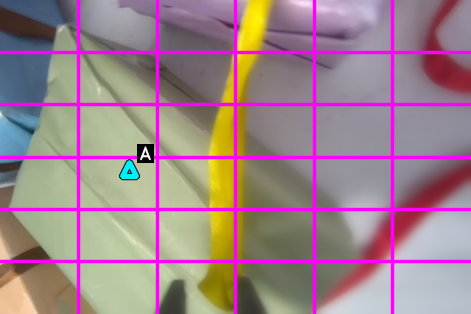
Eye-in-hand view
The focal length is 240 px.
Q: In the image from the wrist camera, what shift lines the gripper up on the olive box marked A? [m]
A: Left: 0.040 m; up: 0.029 m
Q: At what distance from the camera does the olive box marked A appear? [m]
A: 0.119 m
